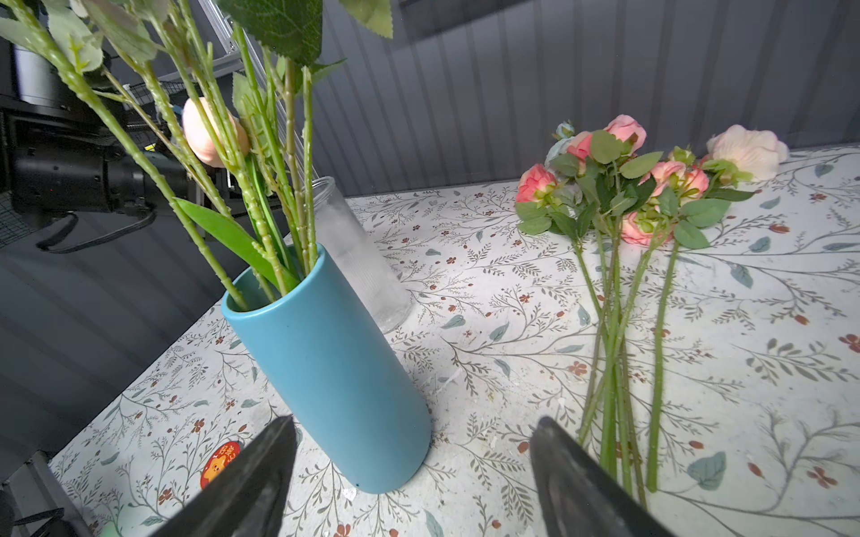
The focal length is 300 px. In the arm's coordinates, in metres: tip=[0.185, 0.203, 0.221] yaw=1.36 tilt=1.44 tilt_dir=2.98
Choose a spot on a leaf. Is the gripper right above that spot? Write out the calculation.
Leaf: at (706, 470)
Going straight down, the gripper lands: below the image
Gap right in the image ≈ 0.157 m
Gap up in the image ≈ 0.049 m
Image right, in the arm's axes = (cos(yaw), sin(yaw)) = (cos(1.36), sin(1.36)) = (0.209, 0.978)
Image up, in the arm's axes = (-sin(yaw), cos(yaw)) = (-0.978, 0.209)
Move = gap right × image right + gap up × image up = 0.157 × (0.209, 0.978) + 0.049 × (-0.978, 0.209) = (-0.015, 0.164) m
Target = tip + move = (0.185, 0.203) + (-0.015, 0.164) = (0.170, 0.367) m
Distance to move = √((-0.015)² + 0.164²) = 0.165 m
Lined up (within 0.02 m)? 0.165 ≥ 0.02, so no
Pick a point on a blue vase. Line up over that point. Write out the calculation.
Blue vase: at (315, 342)
Going straight down, the gripper lands: below the image
Gap right in the image ≈ -0.070 m
Gap up in the image ≈ 0.076 m
Image right, in the arm's axes = (cos(yaw), sin(yaw)) = (cos(1.36), sin(1.36)) = (0.209, 0.978)
Image up, in the arm's axes = (-sin(yaw), cos(yaw)) = (-0.978, 0.209)
Move = gap right × image right + gap up × image up = -0.070 × (0.209, 0.978) + 0.076 × (-0.978, 0.209) = (-0.089, -0.053) m
Target = tip + move = (0.185, 0.203) + (-0.089, -0.053) = (0.096, 0.150) m
Distance to move = √((-0.089)² + (-0.053)²) = 0.104 m
Already lined up (within 0.02 m)? 0.104 ≥ 0.02, so no
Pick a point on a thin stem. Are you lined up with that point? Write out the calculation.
Thin stem: at (670, 271)
Going straight down, the gripper lands: below the image
Gap right in the image ≈ 0.249 m
Gap up in the image ≈ 0.229 m
Image right, in the arm's axes = (cos(yaw), sin(yaw)) = (cos(1.36), sin(1.36)) = (0.209, 0.978)
Image up, in the arm's axes = (-sin(yaw), cos(yaw)) = (-0.978, 0.209)
Move = gap right × image right + gap up × image up = 0.249 × (0.209, 0.978) + 0.229 × (-0.978, 0.209) = (-0.172, 0.291) m
Target = tip + move = (0.185, 0.203) + (-0.172, 0.291) = (0.013, 0.494) m
Distance to move = √((-0.172)² + 0.291²) = 0.338 m
Lined up (within 0.02 m)? 0.338 ≥ 0.02, so no
